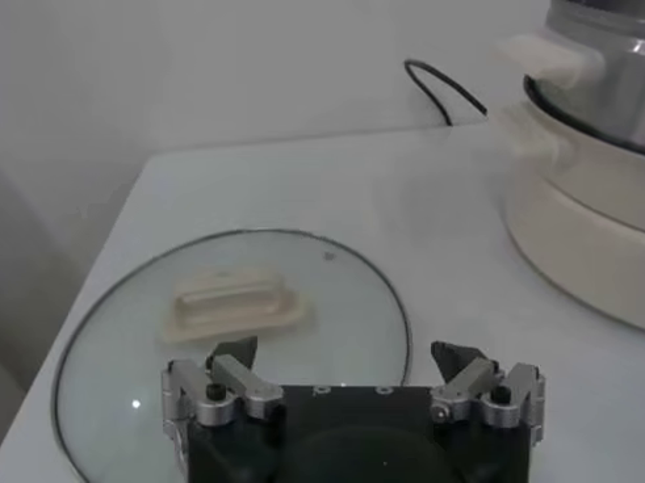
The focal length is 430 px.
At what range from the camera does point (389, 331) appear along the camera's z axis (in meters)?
0.359

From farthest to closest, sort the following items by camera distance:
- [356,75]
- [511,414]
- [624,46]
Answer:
[356,75], [624,46], [511,414]

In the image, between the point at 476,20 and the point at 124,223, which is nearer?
the point at 124,223

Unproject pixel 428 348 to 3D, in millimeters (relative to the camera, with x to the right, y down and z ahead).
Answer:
(86, 86, 349)

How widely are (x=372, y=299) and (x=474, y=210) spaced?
0.618 feet

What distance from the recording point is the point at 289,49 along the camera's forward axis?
57.8cm

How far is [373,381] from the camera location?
324 millimetres

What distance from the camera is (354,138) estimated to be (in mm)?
649

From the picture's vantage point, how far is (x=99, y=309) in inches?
15.45

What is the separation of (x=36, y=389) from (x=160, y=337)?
0.324ft

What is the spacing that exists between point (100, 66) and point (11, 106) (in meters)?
0.143

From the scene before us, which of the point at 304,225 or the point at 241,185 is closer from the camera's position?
the point at 304,225

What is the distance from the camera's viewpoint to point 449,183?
541 millimetres

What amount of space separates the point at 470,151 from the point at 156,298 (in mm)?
451

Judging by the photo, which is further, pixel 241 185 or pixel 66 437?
pixel 241 185

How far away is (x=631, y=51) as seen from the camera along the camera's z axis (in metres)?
0.269

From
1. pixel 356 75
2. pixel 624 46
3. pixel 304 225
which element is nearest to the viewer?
pixel 624 46

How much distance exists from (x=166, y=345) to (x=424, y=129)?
49.7 centimetres

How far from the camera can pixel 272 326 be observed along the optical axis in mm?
334

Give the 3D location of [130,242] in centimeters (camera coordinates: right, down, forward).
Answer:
(-21.2, 0.1, 47.7)

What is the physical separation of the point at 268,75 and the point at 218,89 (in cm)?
7.3

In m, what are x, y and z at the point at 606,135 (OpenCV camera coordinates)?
(0.200, -0.074, 0.301)

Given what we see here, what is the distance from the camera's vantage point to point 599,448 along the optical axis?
0.914ft
